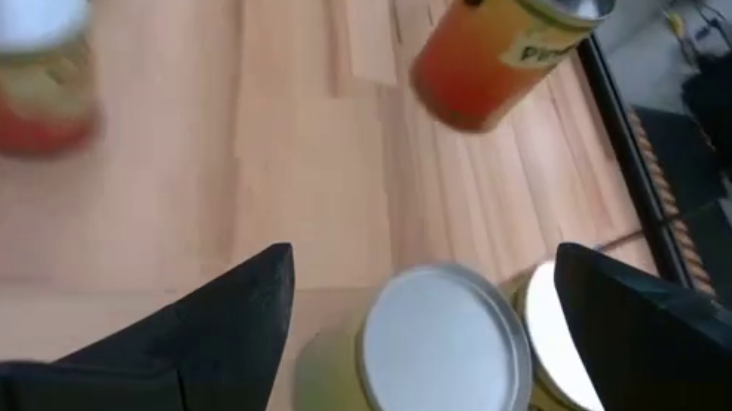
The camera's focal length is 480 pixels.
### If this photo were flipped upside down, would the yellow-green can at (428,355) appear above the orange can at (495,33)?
yes

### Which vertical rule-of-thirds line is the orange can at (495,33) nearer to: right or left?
right

